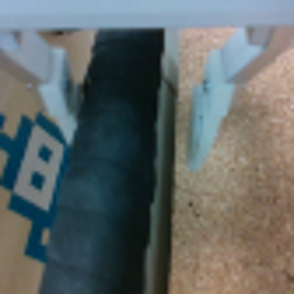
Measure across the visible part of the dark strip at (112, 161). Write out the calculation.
Physical span: about 2.8 cm
Opposite edges: (71, 157), (151, 166)
Span in the image = sqrt((151 - 71)^2 + (166 - 157)^2) = 81 px
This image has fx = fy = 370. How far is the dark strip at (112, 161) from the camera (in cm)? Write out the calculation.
Distance from the camera = focal length * physical span / span in the image = 370 * 2.8 / 81 = 12.8 cm
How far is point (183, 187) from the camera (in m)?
0.28
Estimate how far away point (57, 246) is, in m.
0.12
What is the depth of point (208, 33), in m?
0.35
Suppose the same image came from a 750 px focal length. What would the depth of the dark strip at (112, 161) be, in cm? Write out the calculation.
Distance from the camera = focal length * physical span / span in the image = 750 * 2.8 / 81 = 25.9 cm
